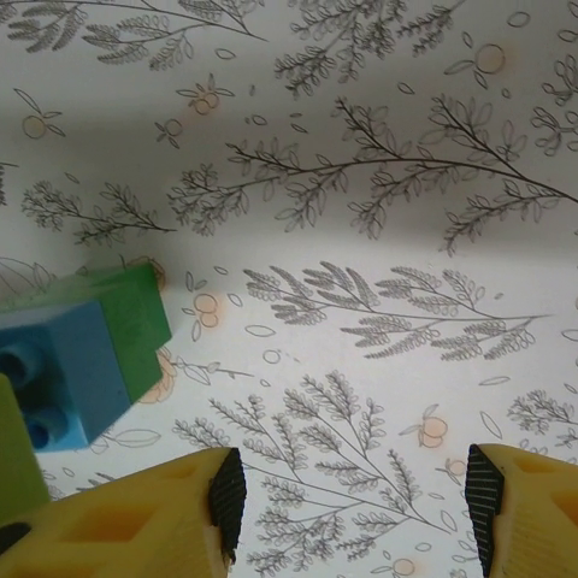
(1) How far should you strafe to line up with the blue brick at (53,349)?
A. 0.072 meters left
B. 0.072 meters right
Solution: A
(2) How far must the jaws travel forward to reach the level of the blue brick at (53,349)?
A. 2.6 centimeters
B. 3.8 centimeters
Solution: A
